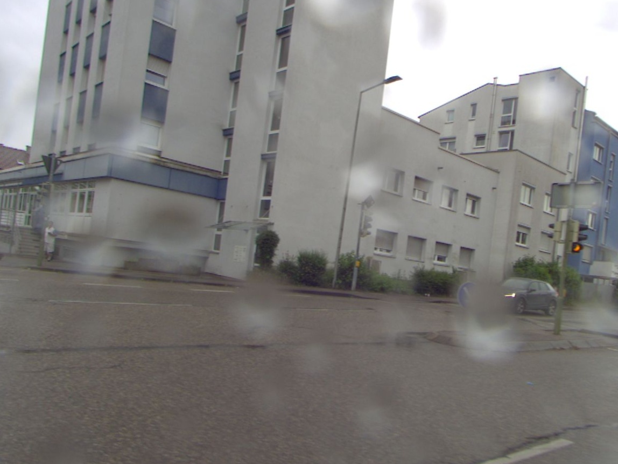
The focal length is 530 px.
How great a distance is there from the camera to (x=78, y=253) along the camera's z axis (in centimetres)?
2663

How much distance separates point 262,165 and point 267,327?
14945 millimetres

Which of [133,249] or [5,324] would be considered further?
[133,249]

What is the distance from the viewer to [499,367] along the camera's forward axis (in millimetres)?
8788

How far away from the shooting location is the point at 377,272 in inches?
911

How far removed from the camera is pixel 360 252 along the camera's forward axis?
26.4 m

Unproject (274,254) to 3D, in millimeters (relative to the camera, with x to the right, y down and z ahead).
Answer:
(-1386, 919, 21985)

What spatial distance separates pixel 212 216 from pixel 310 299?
427 inches

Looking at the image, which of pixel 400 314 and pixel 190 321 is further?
pixel 400 314

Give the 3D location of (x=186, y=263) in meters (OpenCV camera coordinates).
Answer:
(-5.98, 1.53, 26.41)

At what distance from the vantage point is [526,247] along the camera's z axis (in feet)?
119

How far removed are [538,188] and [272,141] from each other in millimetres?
21389

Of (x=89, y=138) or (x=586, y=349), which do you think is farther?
(x=89, y=138)

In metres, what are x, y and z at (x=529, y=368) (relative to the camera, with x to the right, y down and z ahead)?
(3.89, 2.30, 9.03)

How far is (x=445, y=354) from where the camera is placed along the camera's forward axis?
954cm

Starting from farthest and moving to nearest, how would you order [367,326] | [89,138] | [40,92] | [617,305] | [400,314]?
1. [617,305]
2. [40,92]
3. [89,138]
4. [400,314]
5. [367,326]

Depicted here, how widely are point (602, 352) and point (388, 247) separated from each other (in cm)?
1656

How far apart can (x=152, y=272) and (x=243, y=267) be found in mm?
4497

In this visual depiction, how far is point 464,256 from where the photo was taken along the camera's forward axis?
3364 cm

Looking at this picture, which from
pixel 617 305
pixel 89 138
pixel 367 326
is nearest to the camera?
pixel 367 326

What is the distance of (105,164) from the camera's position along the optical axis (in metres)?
24.0

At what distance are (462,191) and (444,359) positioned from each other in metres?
25.3

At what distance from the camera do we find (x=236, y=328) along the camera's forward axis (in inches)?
385
